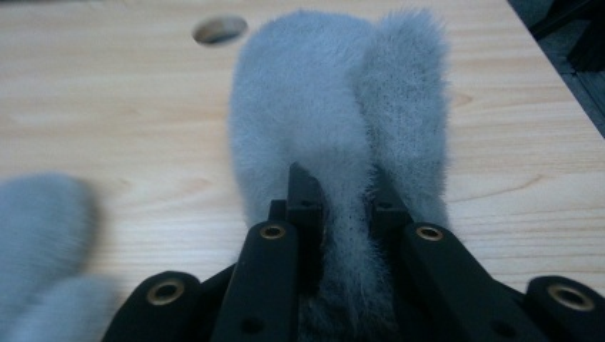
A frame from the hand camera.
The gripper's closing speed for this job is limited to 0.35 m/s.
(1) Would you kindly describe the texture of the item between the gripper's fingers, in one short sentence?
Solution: It has a soft, fuzzy texture with short fibres.
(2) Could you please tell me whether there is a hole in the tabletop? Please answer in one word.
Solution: Yes
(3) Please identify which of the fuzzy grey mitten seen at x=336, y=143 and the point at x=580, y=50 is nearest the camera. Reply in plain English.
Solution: Measured from the camera, the closer of the fuzzy grey mitten seen at x=336, y=143 and the point at x=580, y=50 is the fuzzy grey mitten seen at x=336, y=143.
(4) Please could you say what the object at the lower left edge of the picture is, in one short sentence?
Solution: It is a blurry grey item that looks like a mitten.
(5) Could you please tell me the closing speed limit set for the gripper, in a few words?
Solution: 0.35 m/s
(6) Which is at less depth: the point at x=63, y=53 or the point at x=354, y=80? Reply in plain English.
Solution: Of the point at x=63, y=53 and the point at x=354, y=80, nearest the camera position is the point at x=354, y=80.
